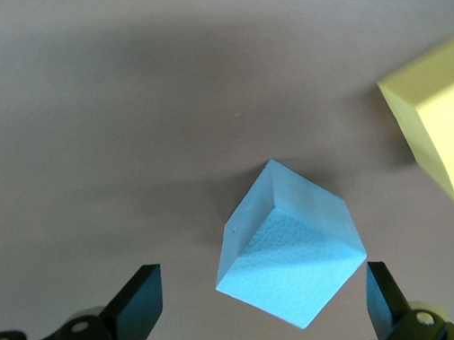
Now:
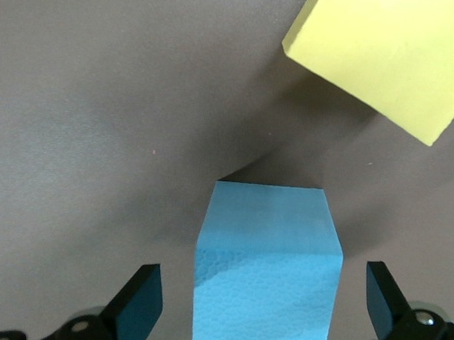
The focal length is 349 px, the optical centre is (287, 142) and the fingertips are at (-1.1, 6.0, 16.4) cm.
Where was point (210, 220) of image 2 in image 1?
[278, 190]
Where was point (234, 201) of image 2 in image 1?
[288, 181]
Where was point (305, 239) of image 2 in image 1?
[341, 232]
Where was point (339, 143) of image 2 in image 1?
[373, 172]
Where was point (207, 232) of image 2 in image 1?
[278, 199]
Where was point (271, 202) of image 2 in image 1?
[313, 194]
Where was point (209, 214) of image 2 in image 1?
[273, 184]
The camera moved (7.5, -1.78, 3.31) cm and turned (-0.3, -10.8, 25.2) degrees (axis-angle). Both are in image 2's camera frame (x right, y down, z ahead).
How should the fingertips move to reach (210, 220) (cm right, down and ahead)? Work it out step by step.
Same point in image 1: (278, 190)
Lens distortion: small
Without the rotation = (278, 190) rotated by (0.3, 10.8, -25.2) degrees = (364, 174)
Parallax in x = 364 − 210 = 154 px
Pixels from centre = 364 − 287 = 77 px
Depth = (focal length × move right − pixels from centre × move ahead) / parallax = (349 × 7.5 − 77 × 3.31) / 154 = (2617.5 − 254.87) / 154 = 2362.63 / 154 = 15.3 cm
Right of the camera = (x − centre x) × depth / focal length = (210 − 287) × 15.3 / 349 = -3.4 cm
Down from the camera = (y − centre y) × depth / focal length = (220 − 142) × 15.3 / 349 = 3.4 cm
Offset = (right, down, depth) − fingertips = (-3.4, 3.4, 15.3) − (-1.1, 6.0, 16.4) = (-2.3, -2.6, -1.1) cm
Would the fingertips close on that exact spot? no
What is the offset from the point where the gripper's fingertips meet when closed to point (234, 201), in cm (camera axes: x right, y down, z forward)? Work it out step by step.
Same point in image 1: (288, 181)
Lens distortion: small
Without the rotation = (288, 181) rotated by (0.3, 10.8, -25.2) degrees = (369, 161)
Parallax in x = 369 − 234 = 135 px
Pixels from centre = 369 − 287 = 82 px
Depth = (focal length × move right − pixels from centre × move ahead) / parallax = (349 × 7.5 − 82 × 3.31) / 135 = (2617.5 − 271.42) / 135 = 2346.08 / 135 = 17.4 cm
Right of the camera = (x − centre x) × depth / focal length = (234 − 287) × 17.4 / 349 = -2.6 cm
Down from the camera = (y − centre y) × depth / focal length = (201 − 142) × 17.4 / 349 = 2.9 cm
Offset = (right, down, depth) − fingertips = (-2.6, 2.9, 17.4) − (-1.1, 6.0, 16.4) = (-1.5, -3.1, 1.0) cm
Would the fingertips close on that exact spot? no
